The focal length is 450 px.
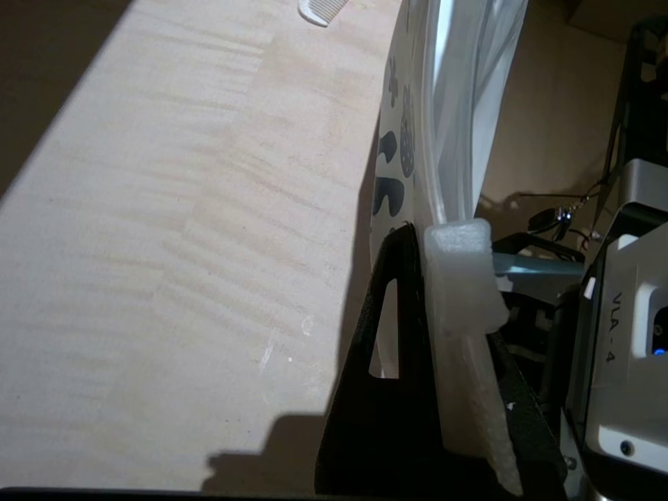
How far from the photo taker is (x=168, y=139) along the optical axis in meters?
0.24

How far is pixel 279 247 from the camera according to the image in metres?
0.23

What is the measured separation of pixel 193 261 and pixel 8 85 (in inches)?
5.36

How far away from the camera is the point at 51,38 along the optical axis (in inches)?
10.18

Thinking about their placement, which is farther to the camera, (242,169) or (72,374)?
(242,169)

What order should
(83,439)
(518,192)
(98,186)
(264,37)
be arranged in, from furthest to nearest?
(518,192) → (264,37) → (98,186) → (83,439)

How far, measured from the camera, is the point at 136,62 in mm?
257

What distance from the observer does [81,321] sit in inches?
8.16

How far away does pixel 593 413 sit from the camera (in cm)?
35.1

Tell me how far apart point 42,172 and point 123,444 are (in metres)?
0.13

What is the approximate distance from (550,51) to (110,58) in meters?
1.40

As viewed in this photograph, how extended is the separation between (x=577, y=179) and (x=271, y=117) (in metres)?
1.16

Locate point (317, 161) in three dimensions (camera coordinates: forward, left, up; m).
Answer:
(0.243, 0.008, 0.047)

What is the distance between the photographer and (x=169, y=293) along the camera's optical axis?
21.4 cm

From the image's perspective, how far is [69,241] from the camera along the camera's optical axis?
0.22 meters

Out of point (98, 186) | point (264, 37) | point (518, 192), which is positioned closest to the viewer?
point (98, 186)

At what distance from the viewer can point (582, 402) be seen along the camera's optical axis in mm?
369

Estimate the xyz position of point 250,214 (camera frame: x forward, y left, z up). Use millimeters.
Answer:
(230, 40, 18)

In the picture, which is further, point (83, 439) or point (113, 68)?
point (113, 68)

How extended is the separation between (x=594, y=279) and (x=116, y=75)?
0.41m

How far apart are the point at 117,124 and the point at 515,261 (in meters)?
0.71

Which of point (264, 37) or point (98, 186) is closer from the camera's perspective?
point (98, 186)

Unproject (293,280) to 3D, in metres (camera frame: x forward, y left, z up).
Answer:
(0.219, 0.018, -0.014)
